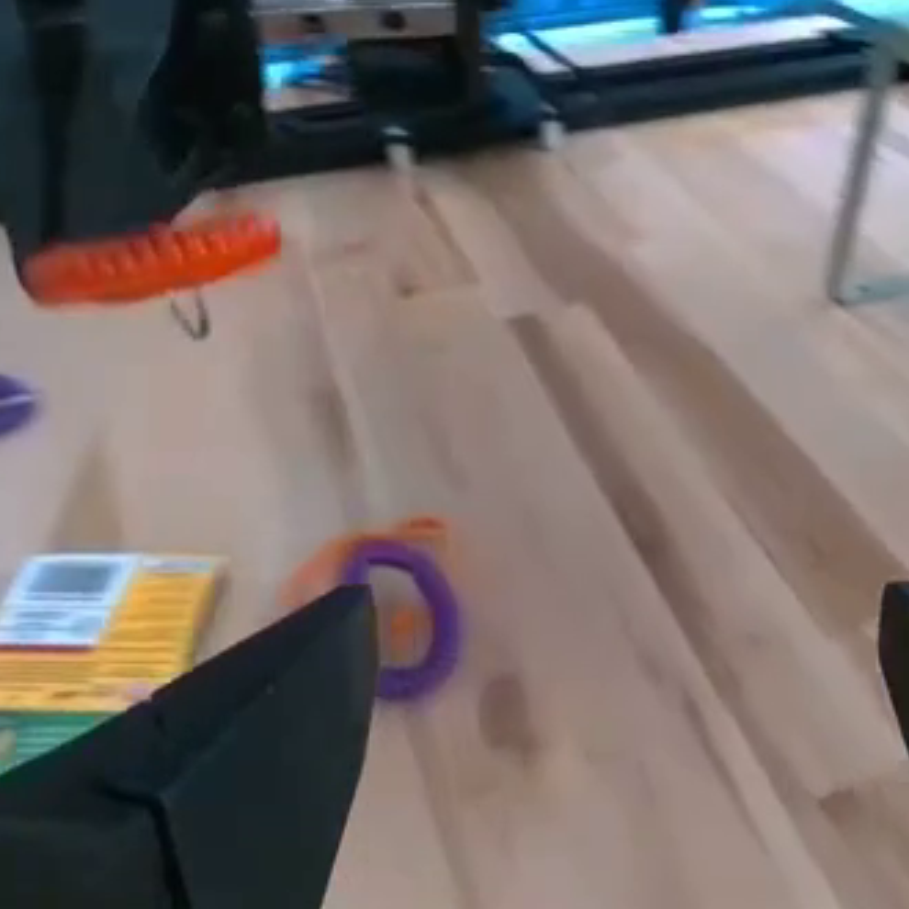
Where is the purple coil seen at (409, 681) left-right relative to the gripper fingers, and how far? Roughly is fine.
=> For the purple coil seen at (409, 681): 6 cm left.
In the left-right direction, how far is the orange coil seen at (133, 268) from the fingers? Roughly is fine.
=> Something like 9 cm left.
In the image, to point at the orange coil seen at (133, 268), up or down for the end effector?
=> Go up to aim at the orange coil seen at (133, 268).
Based on the wrist camera, what up or down move of the end effector aligns it with the purple coil seen at (409, 681)? Roughly is fine.
=> Target offset 11 cm down.
Please estimate how far the orange coil seen at (133, 268) lies ahead of the gripper tips along its pointing axis. Roughly is fine.
=> Looks like 6 cm.
Given the gripper's current pointing direction, how far ahead of the fingertips is the purple coil seen at (409, 681)? Roughly is fine.
=> 14 cm ahead.
